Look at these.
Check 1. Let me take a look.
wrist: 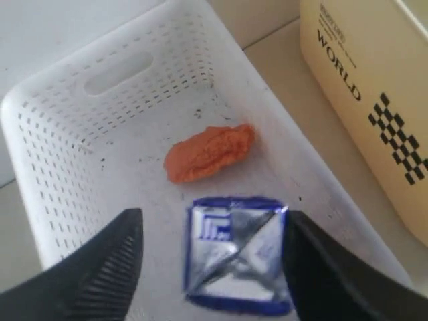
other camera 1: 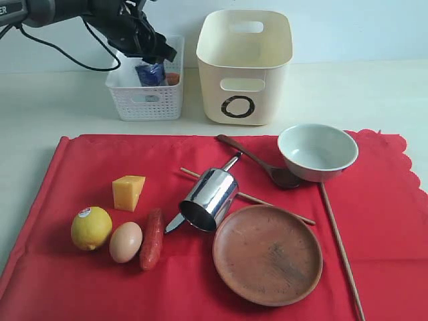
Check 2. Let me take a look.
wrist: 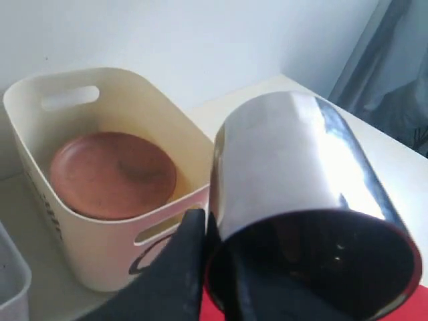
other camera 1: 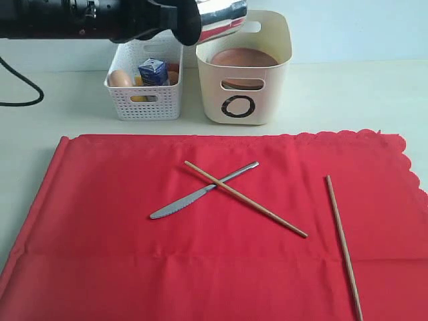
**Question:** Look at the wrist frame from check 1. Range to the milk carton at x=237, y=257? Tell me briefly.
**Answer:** 13.8 cm.

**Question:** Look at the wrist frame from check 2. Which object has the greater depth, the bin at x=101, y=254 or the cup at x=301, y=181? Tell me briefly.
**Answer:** The bin lies farther out.

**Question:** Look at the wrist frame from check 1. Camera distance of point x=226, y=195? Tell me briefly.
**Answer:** Looks like 24.9 cm.

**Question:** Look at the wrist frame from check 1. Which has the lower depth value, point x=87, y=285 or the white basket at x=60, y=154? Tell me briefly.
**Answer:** Looks like point x=87, y=285.

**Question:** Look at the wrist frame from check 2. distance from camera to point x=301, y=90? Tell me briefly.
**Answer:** The depth is 85.9 cm.

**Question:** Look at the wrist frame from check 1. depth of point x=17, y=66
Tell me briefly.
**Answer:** Looks like 19.9 cm.

